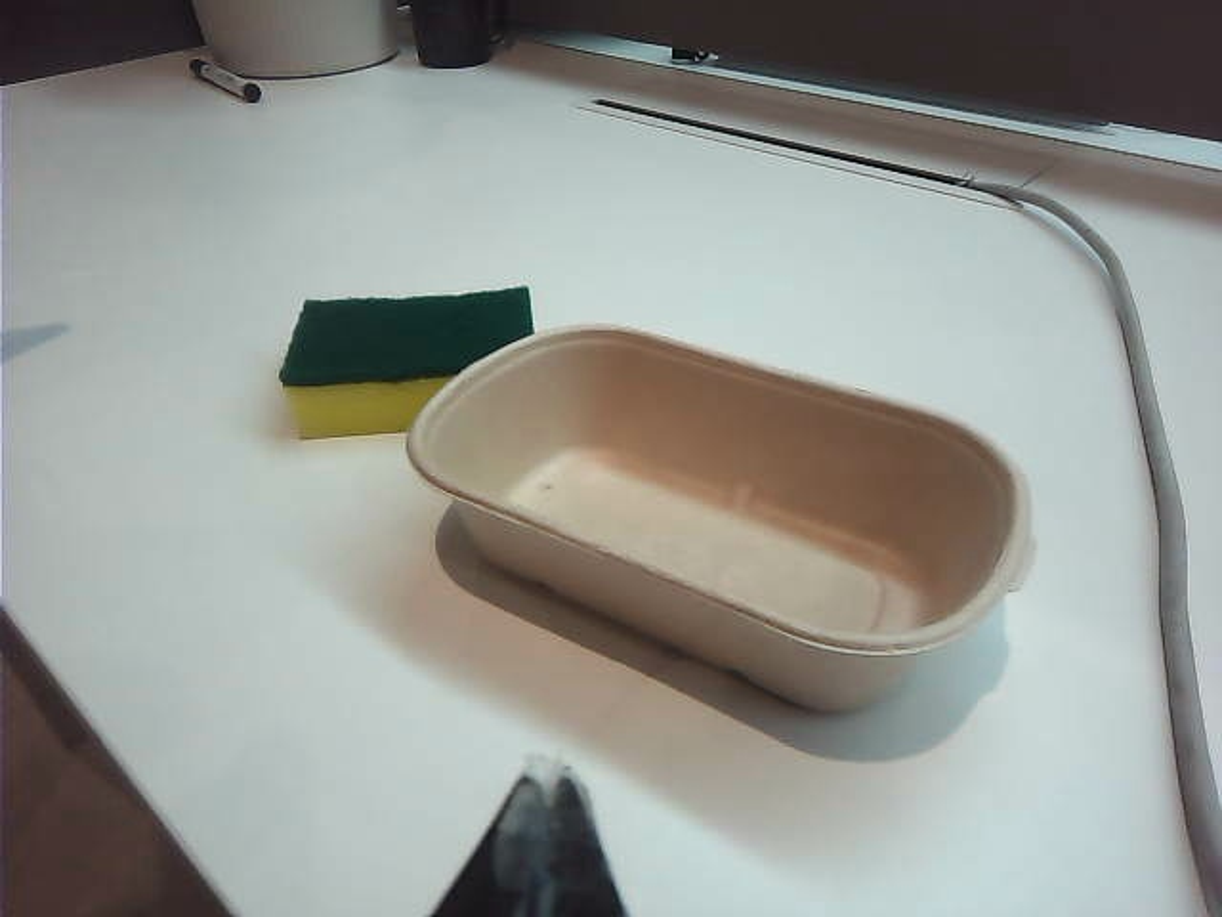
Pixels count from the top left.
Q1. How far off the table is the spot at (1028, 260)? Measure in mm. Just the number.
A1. 0

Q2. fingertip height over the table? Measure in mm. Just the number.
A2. 119

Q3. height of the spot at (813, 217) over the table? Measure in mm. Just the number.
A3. 0

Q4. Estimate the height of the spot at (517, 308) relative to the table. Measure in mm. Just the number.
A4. 26

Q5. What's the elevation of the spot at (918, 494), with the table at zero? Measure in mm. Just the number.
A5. 24

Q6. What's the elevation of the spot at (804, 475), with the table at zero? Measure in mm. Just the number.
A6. 17

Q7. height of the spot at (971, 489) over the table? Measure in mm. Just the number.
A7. 38

